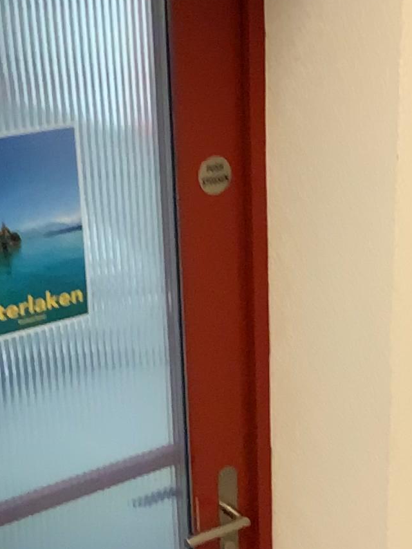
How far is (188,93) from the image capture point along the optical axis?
59.9 inches

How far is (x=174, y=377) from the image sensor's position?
1660 mm

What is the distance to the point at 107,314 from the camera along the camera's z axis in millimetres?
1802

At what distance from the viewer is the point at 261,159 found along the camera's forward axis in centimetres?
162

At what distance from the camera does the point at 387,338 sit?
1442 millimetres

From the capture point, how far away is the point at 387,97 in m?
1.33

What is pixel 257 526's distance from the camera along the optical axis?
6.02ft

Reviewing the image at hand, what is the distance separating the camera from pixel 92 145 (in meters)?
1.88

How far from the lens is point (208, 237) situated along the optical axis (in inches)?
63.2
